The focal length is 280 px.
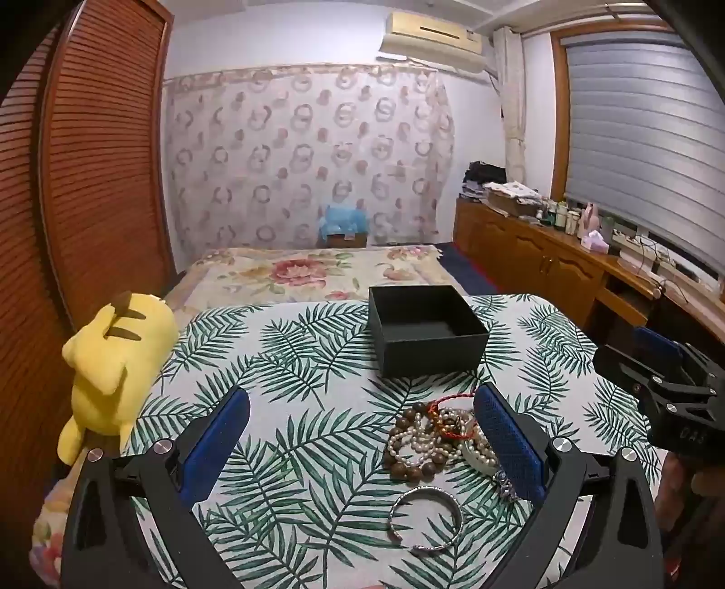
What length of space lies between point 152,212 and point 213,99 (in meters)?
1.274

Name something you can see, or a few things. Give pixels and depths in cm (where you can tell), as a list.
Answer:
- silver bangle (426, 519)
- desk (281, 363): 33.5 cm
- black box (426, 331): 40.0 cm

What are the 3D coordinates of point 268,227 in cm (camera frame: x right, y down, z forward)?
(-73.7, -64.2, 205.7)

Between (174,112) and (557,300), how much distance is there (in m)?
2.946

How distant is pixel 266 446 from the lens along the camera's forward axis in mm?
231

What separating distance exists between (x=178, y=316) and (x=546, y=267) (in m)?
1.781

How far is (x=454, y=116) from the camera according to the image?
1.835 meters

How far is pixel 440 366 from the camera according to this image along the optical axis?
316 millimetres

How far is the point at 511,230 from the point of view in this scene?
1.612 metres

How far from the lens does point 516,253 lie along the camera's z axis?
1.593 meters

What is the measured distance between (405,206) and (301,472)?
2.224 meters

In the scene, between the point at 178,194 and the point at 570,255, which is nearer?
the point at 570,255

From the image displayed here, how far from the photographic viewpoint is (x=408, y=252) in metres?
1.517

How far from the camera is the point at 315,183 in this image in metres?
1.981

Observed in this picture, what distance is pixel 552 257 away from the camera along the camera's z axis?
1292 mm

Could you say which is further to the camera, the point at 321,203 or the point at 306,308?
the point at 321,203

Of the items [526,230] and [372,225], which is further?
[372,225]

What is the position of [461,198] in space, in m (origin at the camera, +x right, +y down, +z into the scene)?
(0.864, -0.954, 2.176)
